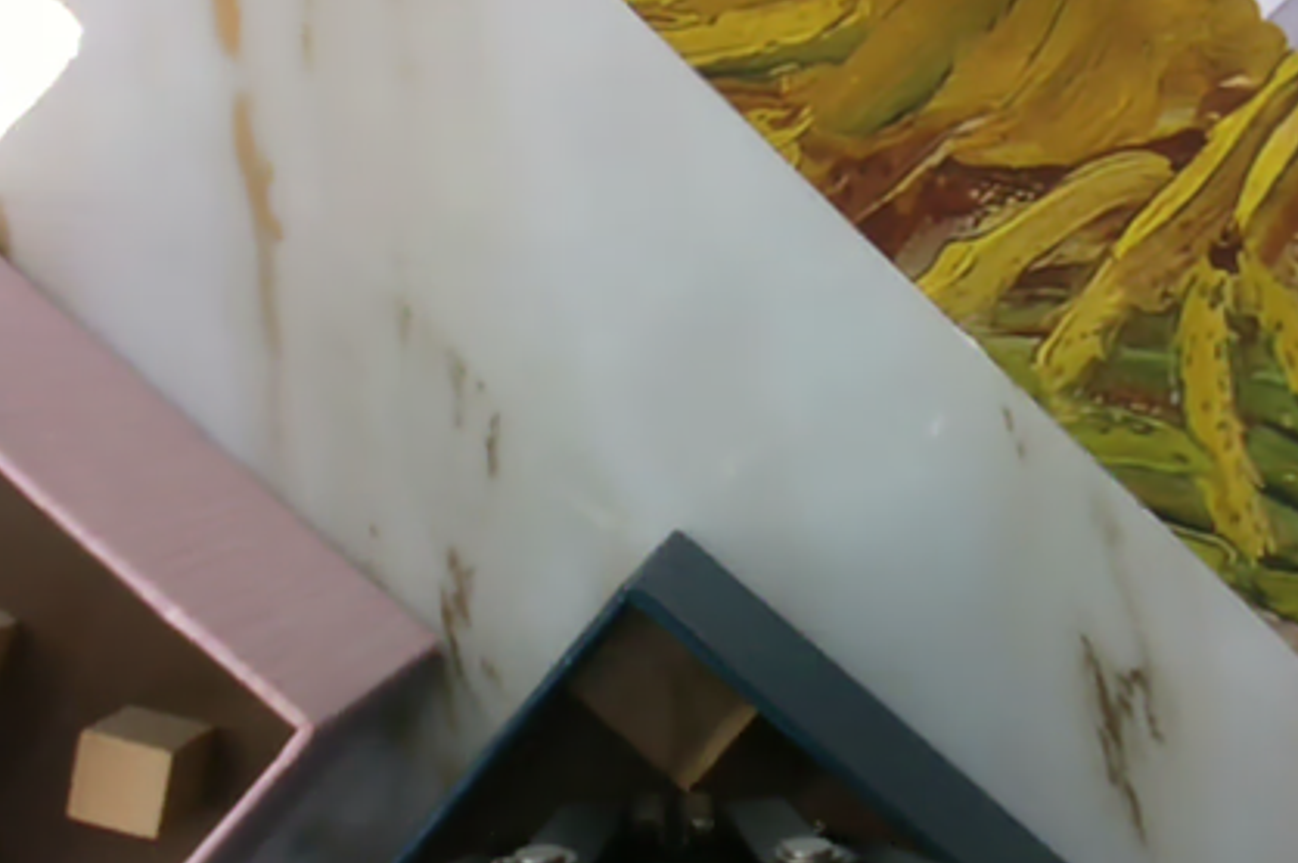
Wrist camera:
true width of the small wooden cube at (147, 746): 2.6cm.
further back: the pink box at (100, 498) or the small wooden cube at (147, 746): The small wooden cube.
